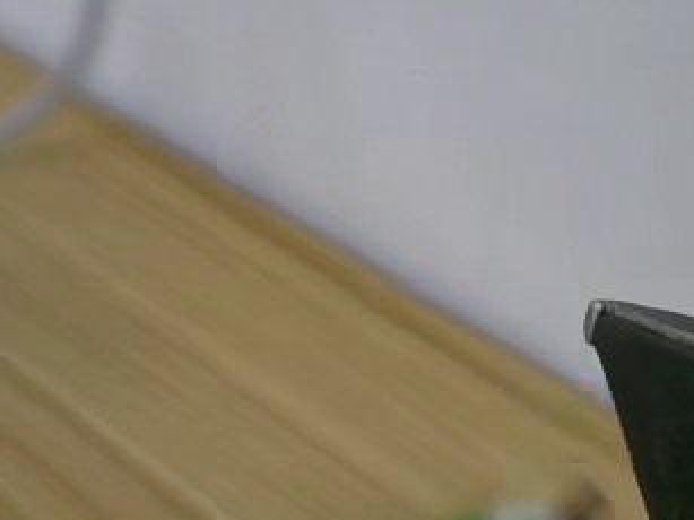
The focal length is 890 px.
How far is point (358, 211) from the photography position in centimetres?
30.7

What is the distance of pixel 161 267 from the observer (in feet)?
0.93

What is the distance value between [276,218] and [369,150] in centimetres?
4.3

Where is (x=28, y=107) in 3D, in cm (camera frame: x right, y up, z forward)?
(-12.1, 5.8, 32.2)

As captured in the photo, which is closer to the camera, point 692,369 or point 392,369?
point 692,369

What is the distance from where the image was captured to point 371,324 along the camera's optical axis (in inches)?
11.22

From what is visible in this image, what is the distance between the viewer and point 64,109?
0.33 meters

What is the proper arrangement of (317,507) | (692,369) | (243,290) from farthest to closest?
(243,290)
(317,507)
(692,369)

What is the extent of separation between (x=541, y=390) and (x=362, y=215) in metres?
0.08

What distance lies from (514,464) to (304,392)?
6.3 cm

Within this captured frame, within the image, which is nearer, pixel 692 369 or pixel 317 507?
pixel 692 369

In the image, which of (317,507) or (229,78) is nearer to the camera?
(317,507)

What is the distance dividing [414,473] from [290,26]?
140mm

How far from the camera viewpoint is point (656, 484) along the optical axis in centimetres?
9.5

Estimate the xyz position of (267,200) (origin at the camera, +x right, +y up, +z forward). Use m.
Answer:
(-0.029, 0.021, 0.319)

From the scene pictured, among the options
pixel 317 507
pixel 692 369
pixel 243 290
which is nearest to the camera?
pixel 692 369

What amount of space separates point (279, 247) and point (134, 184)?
0.06 meters

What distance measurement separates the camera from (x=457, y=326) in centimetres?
29.1

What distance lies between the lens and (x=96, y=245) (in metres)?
0.28

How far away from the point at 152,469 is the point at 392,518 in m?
0.07

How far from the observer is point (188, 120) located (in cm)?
32.5

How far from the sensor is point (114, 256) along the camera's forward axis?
28.3 cm

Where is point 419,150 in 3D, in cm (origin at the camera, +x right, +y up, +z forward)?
(2.1, 3.4, 27.8)
